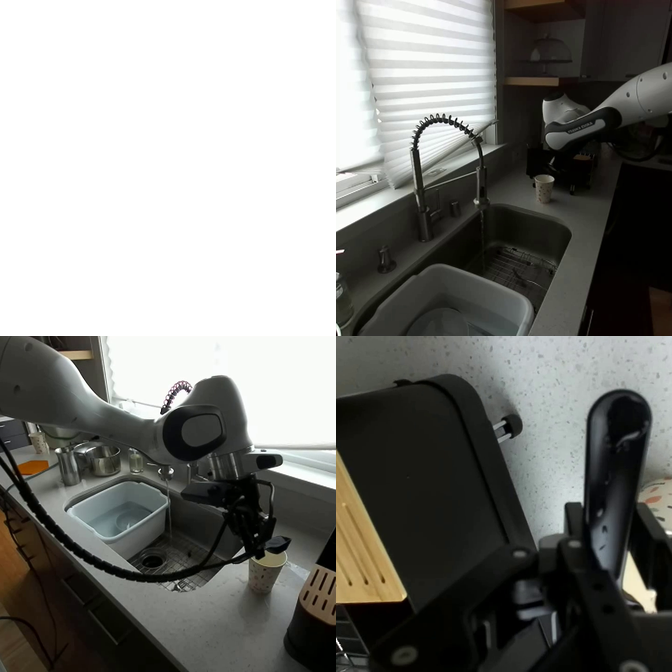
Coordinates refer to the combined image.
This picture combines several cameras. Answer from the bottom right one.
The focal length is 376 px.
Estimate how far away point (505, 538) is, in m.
0.29
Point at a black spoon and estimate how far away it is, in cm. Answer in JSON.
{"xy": [618, 441], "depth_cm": 12.4}
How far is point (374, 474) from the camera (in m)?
0.19
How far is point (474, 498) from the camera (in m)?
0.26
